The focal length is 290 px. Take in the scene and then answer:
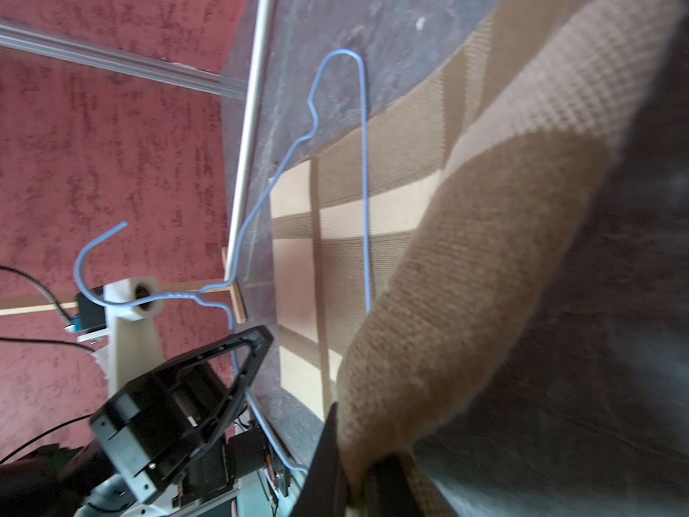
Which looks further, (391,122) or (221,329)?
(221,329)

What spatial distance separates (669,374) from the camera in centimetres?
11.0

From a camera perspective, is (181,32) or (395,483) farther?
(181,32)

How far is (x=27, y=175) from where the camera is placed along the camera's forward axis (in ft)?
1.999

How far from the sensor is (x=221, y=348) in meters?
0.226

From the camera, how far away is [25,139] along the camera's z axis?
0.608 metres

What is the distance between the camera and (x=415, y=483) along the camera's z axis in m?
0.066

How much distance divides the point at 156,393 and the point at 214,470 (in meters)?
0.335

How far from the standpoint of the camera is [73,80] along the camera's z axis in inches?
25.56

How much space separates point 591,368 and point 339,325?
21.1cm

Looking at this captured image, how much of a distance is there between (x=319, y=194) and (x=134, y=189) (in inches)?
24.29

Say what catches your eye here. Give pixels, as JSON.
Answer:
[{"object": "thin light-blue wire hanger", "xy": [364, 178]}]

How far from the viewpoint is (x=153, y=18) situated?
599 mm

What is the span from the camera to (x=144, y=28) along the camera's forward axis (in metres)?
0.621

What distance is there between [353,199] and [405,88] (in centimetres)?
9.4

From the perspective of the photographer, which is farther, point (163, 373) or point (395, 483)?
point (163, 373)

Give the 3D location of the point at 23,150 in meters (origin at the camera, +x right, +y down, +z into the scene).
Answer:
(-0.658, -0.207, 0.607)

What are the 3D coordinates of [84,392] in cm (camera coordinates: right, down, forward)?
(-57.4, 27.6, 65.7)
